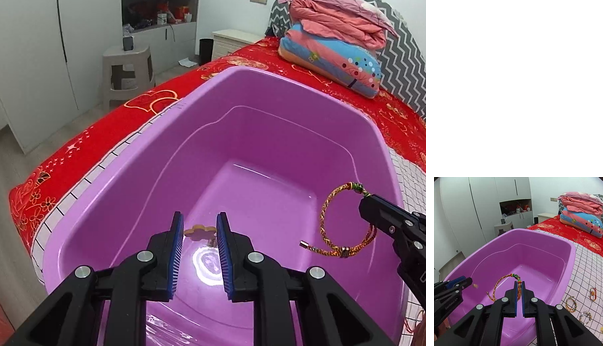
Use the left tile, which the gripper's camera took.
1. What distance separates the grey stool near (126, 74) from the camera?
123.0 cm
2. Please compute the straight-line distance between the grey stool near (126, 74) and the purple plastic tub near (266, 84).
129.6 cm
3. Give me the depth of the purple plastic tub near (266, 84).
28.6 cm
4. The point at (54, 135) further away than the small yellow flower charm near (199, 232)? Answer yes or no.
Yes
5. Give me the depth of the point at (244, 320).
21.9 cm
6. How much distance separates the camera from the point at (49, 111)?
98.9 cm
